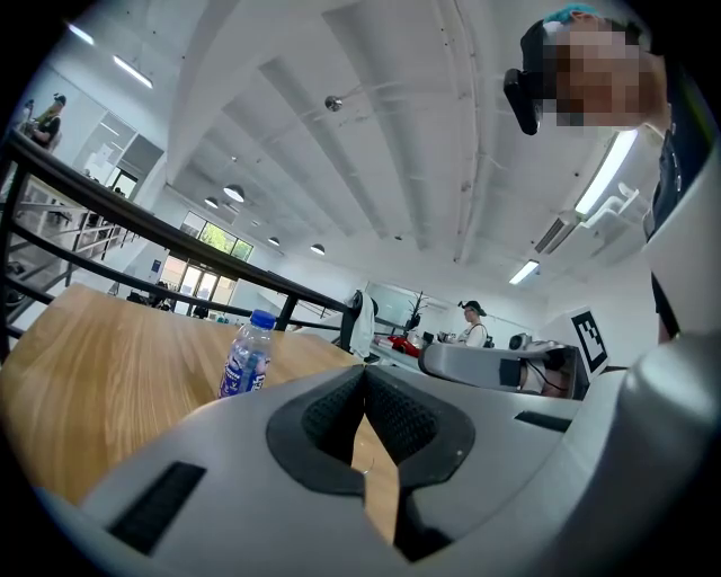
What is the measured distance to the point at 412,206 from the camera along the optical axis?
375.4 centimetres

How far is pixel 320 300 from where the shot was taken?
123.6 cm

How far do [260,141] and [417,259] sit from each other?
17.961 ft

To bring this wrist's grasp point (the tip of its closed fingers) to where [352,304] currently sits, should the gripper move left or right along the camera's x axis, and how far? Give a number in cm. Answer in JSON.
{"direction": "left", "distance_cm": 8.2}

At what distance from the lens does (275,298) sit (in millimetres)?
7528

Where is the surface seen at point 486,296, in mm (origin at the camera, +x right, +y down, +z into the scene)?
(3620, 342, 4325)

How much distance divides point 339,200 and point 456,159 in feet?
11.301

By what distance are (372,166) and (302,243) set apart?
504.0 centimetres

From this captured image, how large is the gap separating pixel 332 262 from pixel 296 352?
6102 mm

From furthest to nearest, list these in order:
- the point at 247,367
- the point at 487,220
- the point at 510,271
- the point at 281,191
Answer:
the point at 281,191
the point at 510,271
the point at 487,220
the point at 247,367

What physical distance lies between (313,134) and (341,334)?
12.147ft

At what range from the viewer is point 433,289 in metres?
5.032

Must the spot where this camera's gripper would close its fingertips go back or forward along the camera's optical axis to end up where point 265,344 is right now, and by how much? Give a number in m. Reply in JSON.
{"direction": "forward", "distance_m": 0.142}

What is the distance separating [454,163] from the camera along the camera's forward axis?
225.5cm

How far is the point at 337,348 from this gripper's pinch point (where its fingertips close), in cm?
99.3

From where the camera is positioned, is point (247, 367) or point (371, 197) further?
point (371, 197)

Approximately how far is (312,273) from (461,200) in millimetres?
5715

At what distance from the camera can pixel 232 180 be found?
4.166 m

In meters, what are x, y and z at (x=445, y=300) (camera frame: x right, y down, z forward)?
(2.505, 0.452, 4.790)

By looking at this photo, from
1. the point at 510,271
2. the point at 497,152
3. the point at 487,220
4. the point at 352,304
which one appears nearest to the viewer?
the point at 352,304

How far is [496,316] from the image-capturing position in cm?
406.3

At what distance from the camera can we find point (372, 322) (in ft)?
4.146

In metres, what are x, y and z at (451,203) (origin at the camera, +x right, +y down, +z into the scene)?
(1.864, -1.712, 3.123)

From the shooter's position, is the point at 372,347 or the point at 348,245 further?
the point at 348,245

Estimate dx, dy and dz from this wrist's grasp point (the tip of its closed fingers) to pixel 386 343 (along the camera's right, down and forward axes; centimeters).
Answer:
(26.9, 58.6, 170.1)

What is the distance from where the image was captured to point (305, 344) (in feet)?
2.808

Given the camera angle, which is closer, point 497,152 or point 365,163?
point 497,152
